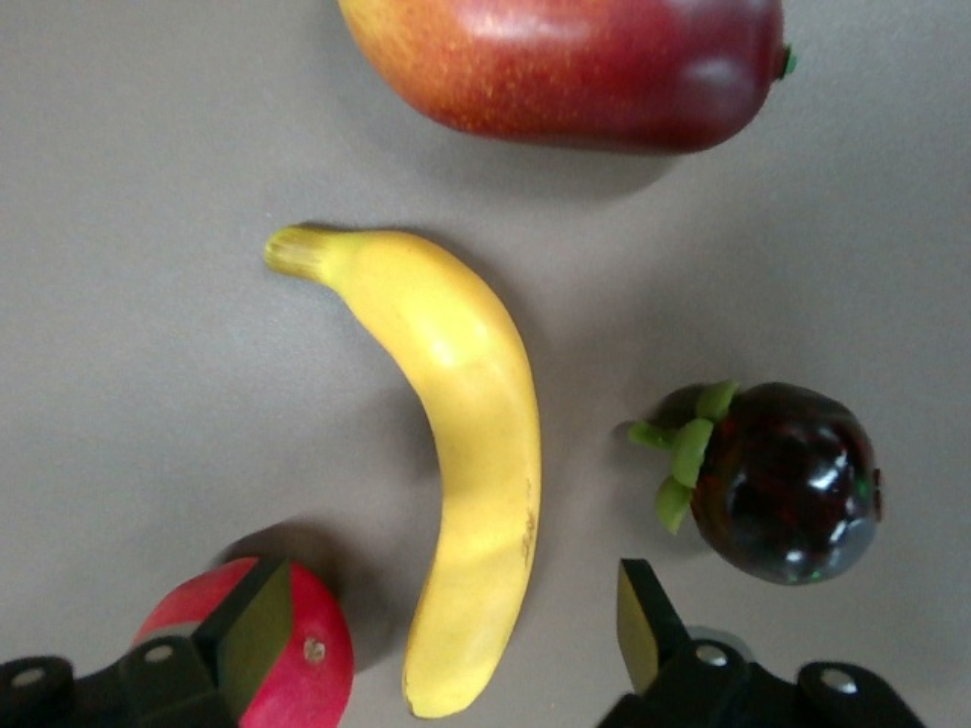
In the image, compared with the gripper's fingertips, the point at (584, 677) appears lower.
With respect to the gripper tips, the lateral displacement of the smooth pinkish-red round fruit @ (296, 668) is 2 inches left.
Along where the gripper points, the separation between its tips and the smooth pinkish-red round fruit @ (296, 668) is 1 inch.
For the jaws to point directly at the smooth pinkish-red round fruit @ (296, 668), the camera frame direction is down.
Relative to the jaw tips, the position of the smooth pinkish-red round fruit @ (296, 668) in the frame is lower.
